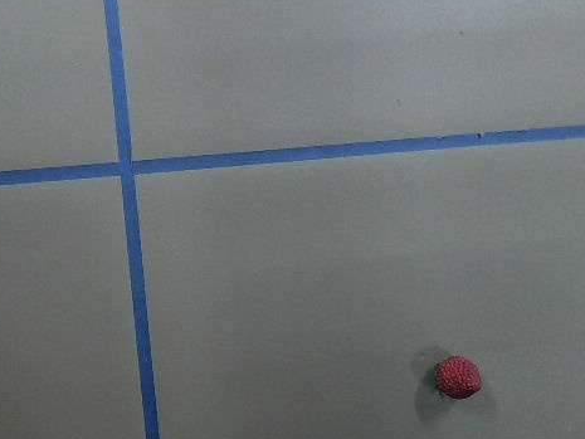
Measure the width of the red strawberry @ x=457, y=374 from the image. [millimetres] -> Roughly 30 mm
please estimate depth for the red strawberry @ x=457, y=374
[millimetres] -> Roughly 416 mm
